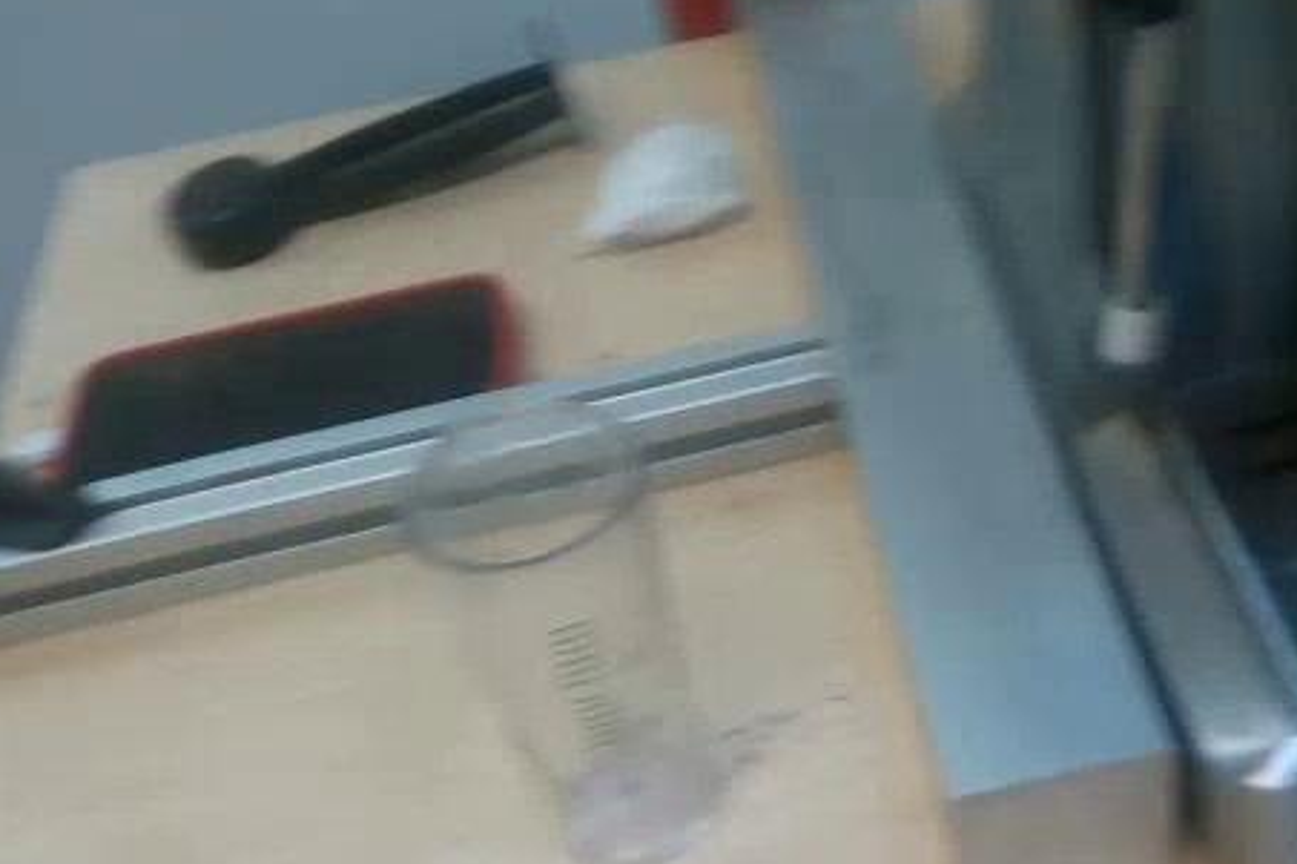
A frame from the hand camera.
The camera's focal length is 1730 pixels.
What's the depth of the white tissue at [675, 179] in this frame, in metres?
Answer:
About 0.625 metres
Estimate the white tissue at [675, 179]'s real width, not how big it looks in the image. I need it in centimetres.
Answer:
About 3.8 centimetres
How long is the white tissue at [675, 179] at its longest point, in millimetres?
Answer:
About 54 millimetres
